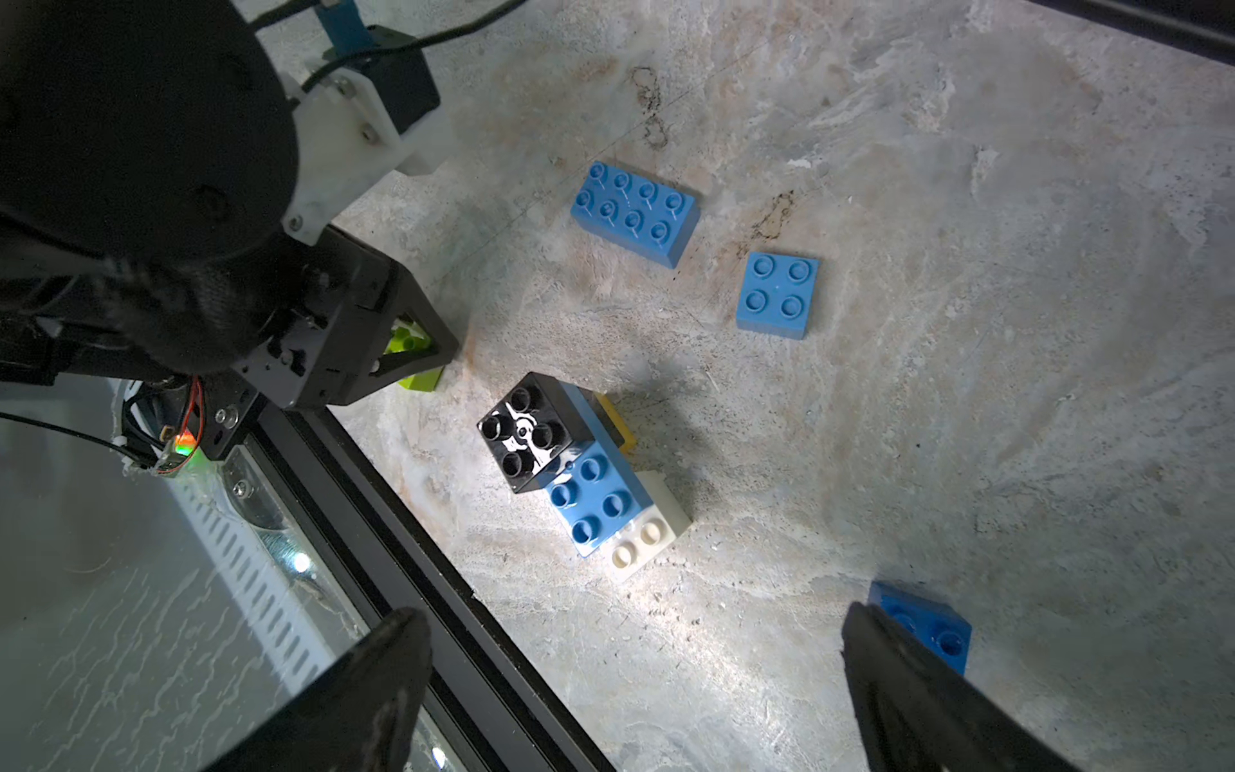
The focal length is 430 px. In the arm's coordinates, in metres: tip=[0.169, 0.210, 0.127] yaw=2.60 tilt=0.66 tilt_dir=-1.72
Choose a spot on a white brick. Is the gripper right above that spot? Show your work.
White brick: at (651, 534)
Going straight down, the gripper lands at: (702, 527)
Error right in the picture ≈ -0.021 m
Error up in the picture ≈ -0.001 m
Picture right, in the arm's axes = (cos(yaw), sin(yaw)) = (cos(2.60), sin(2.60)) = (-0.857, 0.516)
Picture up, in the arm's axes = (-sin(yaw), cos(yaw)) = (-0.516, -0.857)
Move = error right * picture right + error up * picture up = -0.021 * (-0.857, 0.516) + (-0.001) * (-0.516, -0.857) = (0.019, -0.010) m
Target = tip + move = (0.169, 0.210) + (0.019, -0.010) = (0.188, 0.200) m
Distance to move = sqrt(0.019^2 + (-0.010)^2) = 0.021 m
Lined up (within 0.02 m)? 0.021 >= 0.02, so no
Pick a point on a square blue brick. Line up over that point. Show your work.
Square blue brick: at (776, 294)
Going straight down, the gripper lands at: (702, 527)
Error right in the picture ≈ 0.037 m
Error up in the picture ≈ 0.102 m
Picture right, in the arm's axes = (cos(yaw), sin(yaw)) = (cos(2.60), sin(2.60)) = (-0.857, 0.516)
Picture up, in the arm's axes = (-sin(yaw), cos(yaw)) = (-0.516, -0.857)
Move = error right * picture right + error up * picture up = 0.037 * (-0.857, 0.516) + 0.102 * (-0.516, -0.857) = (-0.084, -0.068) m
Target = tip + move = (0.169, 0.210) + (-0.084, -0.068) = (0.085, 0.142) m
Distance to move = sqrt((-0.084)^2 + (-0.068)^2) = 0.108 m
Already lined up (within 0.02 m)? 0.108 >= 0.02, so no
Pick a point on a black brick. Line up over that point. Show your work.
Black brick: at (524, 431)
Going straight down, the gripper lands at: (702, 527)
Error right in the picture ≈ -0.060 m
Error up in the picture ≈ 0.041 m
Picture right, in the arm's axes = (cos(yaw), sin(yaw)) = (cos(2.60), sin(2.60)) = (-0.857, 0.516)
Picture up, in the arm's axes = (-sin(yaw), cos(yaw)) = (-0.516, -0.857)
Move = error right * picture right + error up * picture up = -0.060 * (-0.857, 0.516) + 0.041 * (-0.516, -0.857) = (0.030, -0.066) m
Target = tip + move = (0.169, 0.210) + (0.030, -0.066) = (0.199, 0.144) m
Distance to move = sqrt(0.030^2 + (-0.066)^2) = 0.072 m
Already lined up (within 0.02 m)? 0.072 >= 0.02, so no
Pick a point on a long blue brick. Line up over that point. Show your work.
Long blue brick: at (595, 498)
Going straight down, the gripper lands at: (702, 527)
Error right in the picture ≈ -0.034 m
Error up in the picture ≈ 0.017 m
Picture right, in the arm's axes = (cos(yaw), sin(yaw)) = (cos(2.60), sin(2.60)) = (-0.857, 0.516)
Picture up, in the arm's axes = (-sin(yaw), cos(yaw)) = (-0.516, -0.857)
Move = error right * picture right + error up * picture up = -0.034 * (-0.857, 0.516) + 0.017 * (-0.516, -0.857) = (0.020, -0.032) m
Target = tip + move = (0.169, 0.210) + (0.020, -0.032) = (0.189, 0.178) m
Distance to move = sqrt(0.020^2 + (-0.032)^2) = 0.038 m
Already lined up (within 0.02 m)? 0.038 >= 0.02, so no
